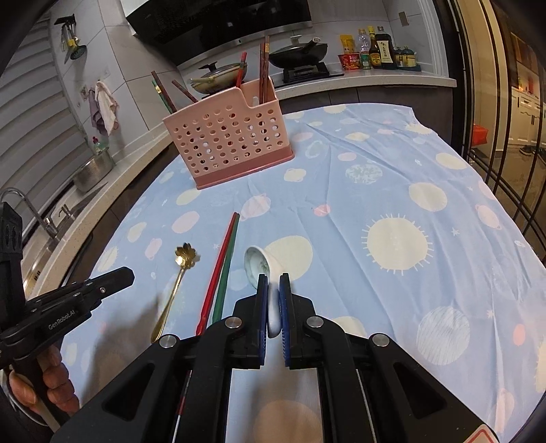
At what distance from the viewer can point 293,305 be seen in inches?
3.72

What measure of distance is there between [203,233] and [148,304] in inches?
4.50

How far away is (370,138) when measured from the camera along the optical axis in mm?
330

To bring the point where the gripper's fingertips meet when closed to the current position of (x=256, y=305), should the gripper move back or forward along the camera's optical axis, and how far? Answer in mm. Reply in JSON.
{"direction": "back", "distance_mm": 37}

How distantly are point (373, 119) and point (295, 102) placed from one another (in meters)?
0.438

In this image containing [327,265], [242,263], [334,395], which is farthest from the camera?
[242,263]

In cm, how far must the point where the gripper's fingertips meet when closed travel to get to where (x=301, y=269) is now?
6.2

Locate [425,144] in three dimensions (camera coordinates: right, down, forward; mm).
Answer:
(260, -146, 275)

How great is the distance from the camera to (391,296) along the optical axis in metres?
0.141

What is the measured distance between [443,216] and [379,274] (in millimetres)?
107

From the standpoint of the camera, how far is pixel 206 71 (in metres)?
1.060

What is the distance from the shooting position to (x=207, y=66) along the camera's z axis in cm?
77.4

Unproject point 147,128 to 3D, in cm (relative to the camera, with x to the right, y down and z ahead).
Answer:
(-61.2, -48.6, 80.2)

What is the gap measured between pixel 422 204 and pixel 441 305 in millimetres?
119

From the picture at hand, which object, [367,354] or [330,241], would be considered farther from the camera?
[330,241]

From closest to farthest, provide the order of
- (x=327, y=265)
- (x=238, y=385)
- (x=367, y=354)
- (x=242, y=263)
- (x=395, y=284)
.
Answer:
1. (x=367, y=354)
2. (x=238, y=385)
3. (x=395, y=284)
4. (x=327, y=265)
5. (x=242, y=263)

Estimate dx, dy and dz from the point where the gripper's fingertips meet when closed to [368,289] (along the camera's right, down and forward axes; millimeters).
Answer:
(74, 12, 23)

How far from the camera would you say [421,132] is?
0.308 m

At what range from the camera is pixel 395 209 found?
0.659ft

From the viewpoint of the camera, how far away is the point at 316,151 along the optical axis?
33.8 centimetres

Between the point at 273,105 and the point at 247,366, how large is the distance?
12.73 inches

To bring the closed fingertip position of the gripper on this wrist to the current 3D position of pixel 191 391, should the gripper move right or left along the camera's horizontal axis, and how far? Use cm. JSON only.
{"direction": "left", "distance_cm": 2.5}

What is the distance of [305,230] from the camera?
218 millimetres

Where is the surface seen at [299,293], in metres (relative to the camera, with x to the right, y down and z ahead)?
(0.021, 0.054, 0.170)

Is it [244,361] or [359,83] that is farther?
[359,83]

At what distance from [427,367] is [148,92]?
4.260 ft

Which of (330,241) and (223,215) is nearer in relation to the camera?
(330,241)
